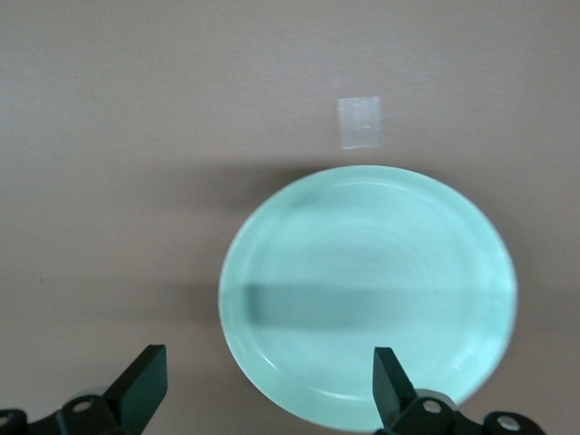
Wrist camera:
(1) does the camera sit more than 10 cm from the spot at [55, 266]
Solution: yes
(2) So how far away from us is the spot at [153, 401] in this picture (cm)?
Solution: Looks like 13.6 cm.
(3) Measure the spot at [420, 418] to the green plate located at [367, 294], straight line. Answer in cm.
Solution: About 13.9 cm apart.
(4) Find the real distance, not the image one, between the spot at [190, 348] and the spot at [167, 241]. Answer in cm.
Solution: ~8.3 cm
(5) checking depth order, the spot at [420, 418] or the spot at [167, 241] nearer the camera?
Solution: That's the spot at [420, 418].
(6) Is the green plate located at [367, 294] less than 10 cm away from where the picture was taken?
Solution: no
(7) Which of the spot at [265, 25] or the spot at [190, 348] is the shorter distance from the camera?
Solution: The spot at [265, 25] is nearer.
